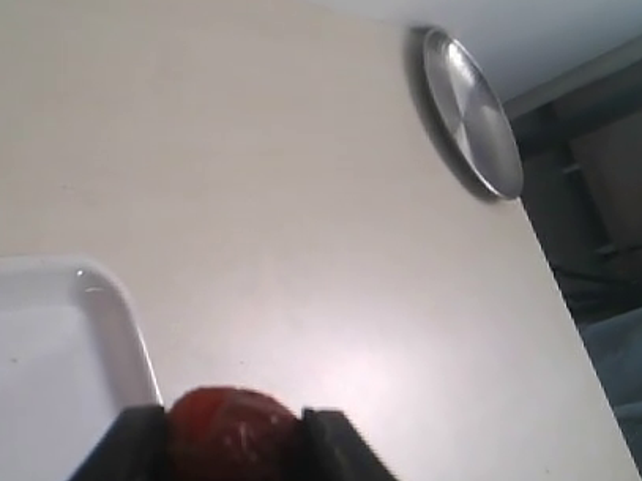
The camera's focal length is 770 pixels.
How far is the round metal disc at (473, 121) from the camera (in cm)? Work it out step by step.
Actual size ≈ 19.7 cm
Edges: (435, 29), (506, 198)
Apparent size = √((506 - 435)² + (198 - 29)²) = 183 px
Depth = focal length × actual size / apparent size = 770 × 19.7 / 183 = 82.9 cm
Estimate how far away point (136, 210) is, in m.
0.389
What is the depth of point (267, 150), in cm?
50.5
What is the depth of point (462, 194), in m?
0.753
